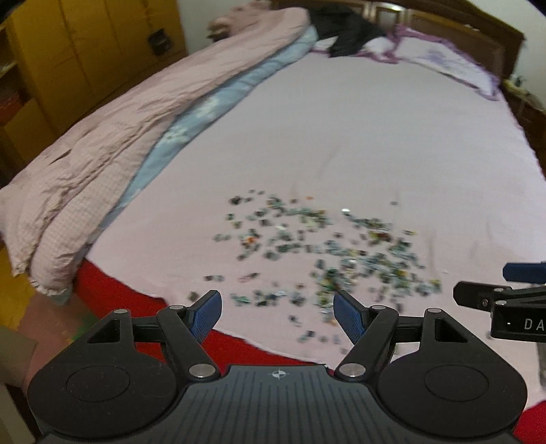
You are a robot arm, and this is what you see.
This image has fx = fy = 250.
The depth of point [454, 53] is 108.2 centimetres.
From the camera's viewpoint, the farther of point [99, 289] and point [145, 390] is point [99, 289].
The actual distance between point [282, 129] and point [269, 255] is close to 44.1 centimetres.
The distance separating point [145, 390] and point [438, 115] is roughly 109.4 centimetres.
Point [269, 255] lies at roughly 47.8 centimetres from the camera.
Judging by eye, point [320, 203] is 54.2 centimetres from the camera.
The distance from the camera to point [438, 115] is 77.4 centimetres.
